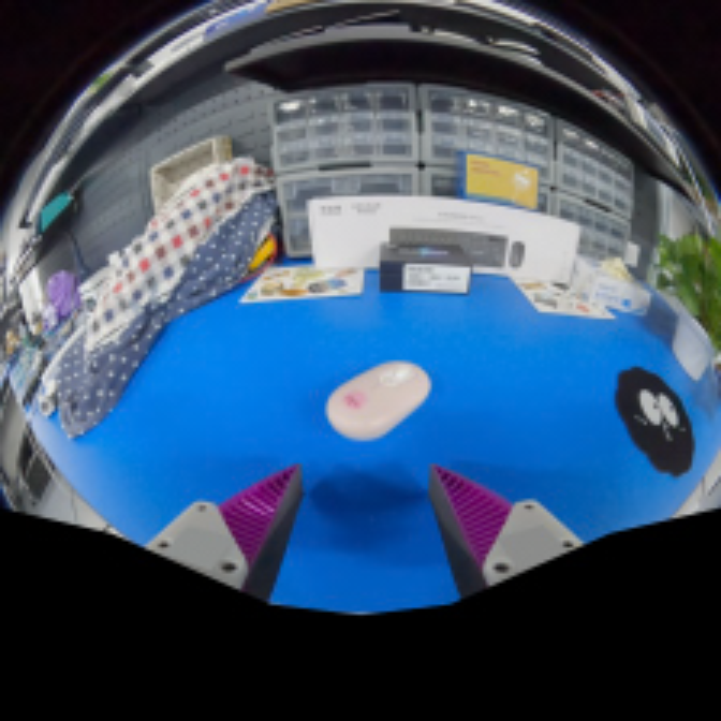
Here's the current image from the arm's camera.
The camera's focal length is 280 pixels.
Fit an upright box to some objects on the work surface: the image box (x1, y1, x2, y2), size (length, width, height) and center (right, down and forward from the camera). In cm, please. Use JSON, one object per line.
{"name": "pink computer mouse", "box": [325, 360, 431, 441], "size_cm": [9.1, 5.4, 2.3], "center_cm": [1.8, 3.6, 24.6]}

